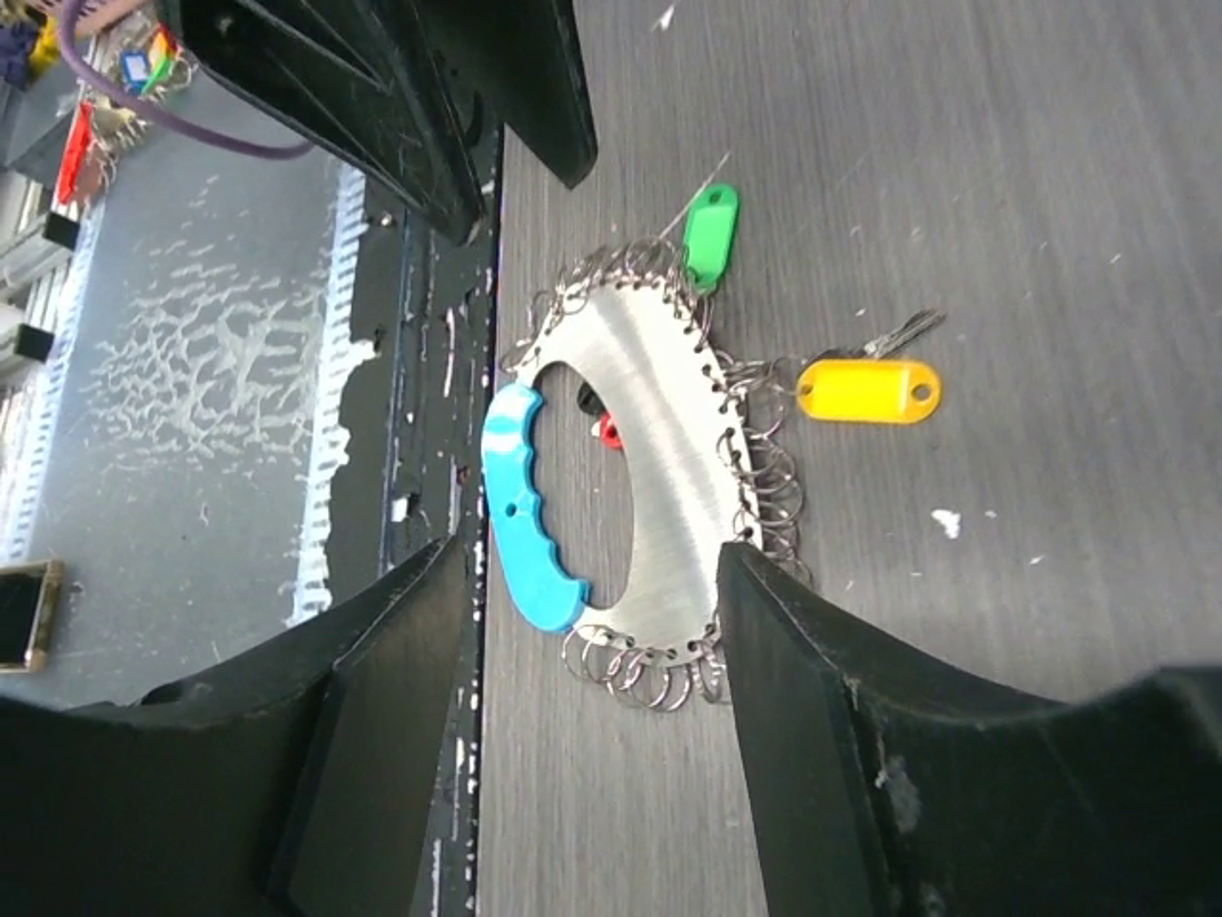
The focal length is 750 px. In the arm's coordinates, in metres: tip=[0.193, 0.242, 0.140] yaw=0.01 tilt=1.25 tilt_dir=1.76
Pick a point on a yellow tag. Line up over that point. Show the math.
Yellow tag: pixel (837, 390)
Going straight down, the gripper lands at: (784, 628)
Offset right in the image ≈ 0.028 m
Offset up in the image ≈ 0.080 m
Image right, in the arm's axes = (cos(yaw), sin(yaw)) = (cos(0.01), sin(0.01)) = (1.000, 0.010)
Image up, in the arm's axes = (-sin(yaw), cos(yaw)) = (-0.010, 1.000)
Move = offset right × image right + offset up × image up = 0.028 × (1.000, 0.010) + 0.080 × (-0.010, 1.000) = (0.027, 0.080) m
New position = tip + move = (0.193, 0.242) + (0.027, 0.080) = (0.220, 0.322) m
Length of the move = √(0.027² + 0.080²) = 0.084 m
Lined up already (within 0.02 m)? 0.084 ≥ 0.02, so no
